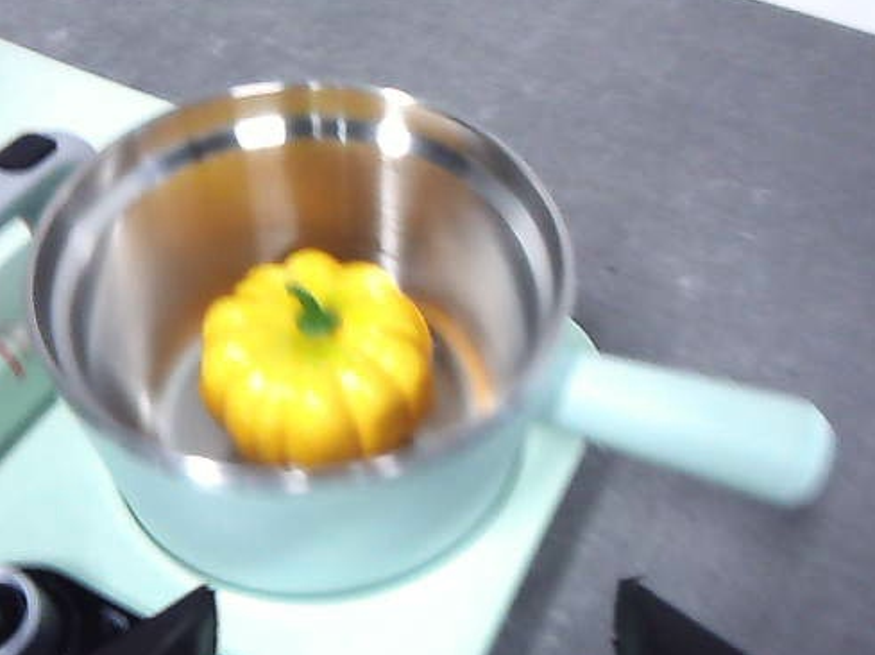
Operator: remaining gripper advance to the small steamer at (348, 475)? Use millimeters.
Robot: 75 mm forward.
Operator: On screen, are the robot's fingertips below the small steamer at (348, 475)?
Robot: Yep.
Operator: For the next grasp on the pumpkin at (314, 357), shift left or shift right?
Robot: Left for the pumpkin at (314, 357).
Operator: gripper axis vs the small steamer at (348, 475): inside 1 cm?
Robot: Nope.
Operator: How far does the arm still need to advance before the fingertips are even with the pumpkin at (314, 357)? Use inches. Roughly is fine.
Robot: 6 in ahead.
